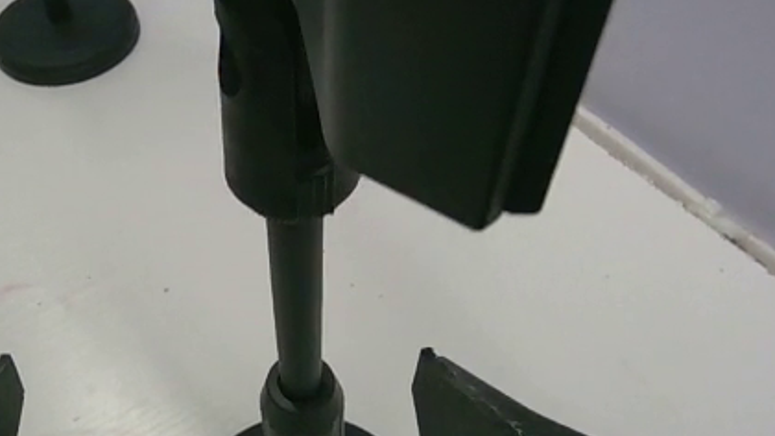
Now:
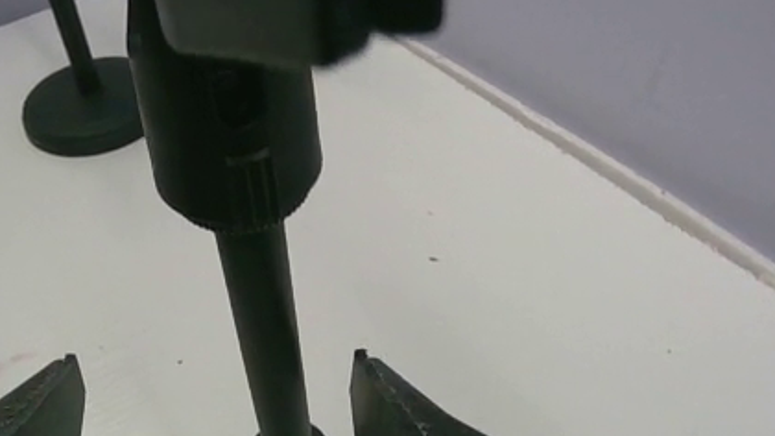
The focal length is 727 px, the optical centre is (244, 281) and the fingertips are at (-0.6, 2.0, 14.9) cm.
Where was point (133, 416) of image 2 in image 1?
[126, 341]
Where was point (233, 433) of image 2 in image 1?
[221, 352]
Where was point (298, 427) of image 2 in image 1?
[311, 364]
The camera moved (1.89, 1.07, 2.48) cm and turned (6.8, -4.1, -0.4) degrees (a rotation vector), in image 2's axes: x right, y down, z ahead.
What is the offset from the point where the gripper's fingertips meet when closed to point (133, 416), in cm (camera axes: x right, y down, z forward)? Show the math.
Same point in image 1: (126, 341)
Lens distortion: small
Corrected for the turn = (126, 341) rotated by (-6.8, 4.1, 0.4) degrees = (177, 428)
Shift in x = 177 - 133 = 44 px
Pixels from centre = 177 - 244 = -67 px
Depth = (focal length · move right - pixels from centre · move ahead) / shift = (727 · 1.89 - (-67) · 2.48) / 44 = (1374.03 - (-166.16)) / 44 = 1540.19 / 44 = 35.0 cm
Right of the camera = (x - centre x) · depth / focal length = (133 - 244) · 35.0 / 727 = -5.3 cm
Down from the camera = (y - centre y) · depth / focal length = (416 - 281) · 35.0 / 727 = 6.5 cm
From the fingertips = (right, down, depth) - fingertips = (-5.3, 6.5, 35.0) - (-0.6, 2.0, 14.9) = (-4.7, 4.5, 20.1) cm
Is that point where the fingertips would close? no
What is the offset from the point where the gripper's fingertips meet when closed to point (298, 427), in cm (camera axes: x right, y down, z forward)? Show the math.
Same point in image 1: (311, 364)
Lens distortion: small
Corrected for the turn = (311, 364) rotated by (-6.8, 4.1, 0.4) degrees = (365, 455)
Shift in x = 365 - 298 = 67 px
Pixels from centre = 365 - 244 = 121 px
Depth = (focal length · move right - pixels from centre · move ahead) / shift = (727 · 1.89 - 121 · 2.48) / 67 = (1374.03 - 300.08) / 67 = 1073.95 / 67 = 16.0 cm
Right of the camera = (x - centre x) · depth / focal length = (298 - 244) · 16.0 / 727 = 1.2 cm
Down from the camera = (y - centre y) · depth / focal length = (427 - 281) · 16.0 / 727 = 3.2 cm
From the fingertips = (right, down, depth) - fingertips = (1.2, 3.2, 16.0) - (-0.6, 2.0, 14.9) = (1.8, 1.2, 1.1) cm
Is that point where the fingertips would close? maybe
